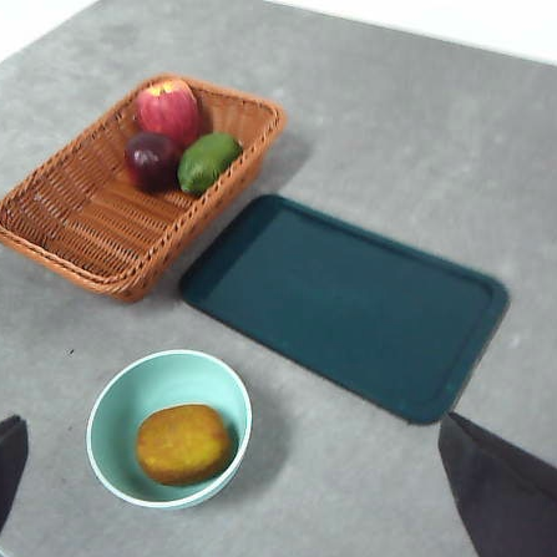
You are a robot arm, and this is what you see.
What is the longest measurement of the dark green plate?
[a] 55.9 centimetres
[b] 26.7 centimetres
b
Would the fruit at column 166, row 105 go between two walls 2.9 centimetres apart?
[a] No
[b] Yes
a
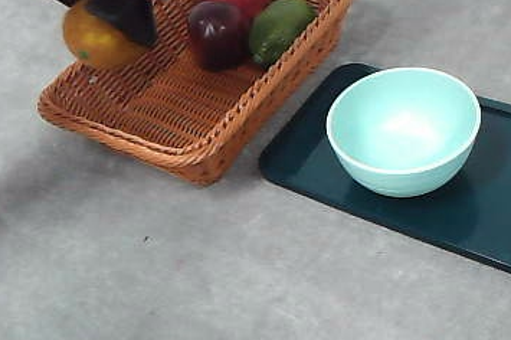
Would the bowl go between two walls 30 centimetres apart?
[a] Yes
[b] No
a
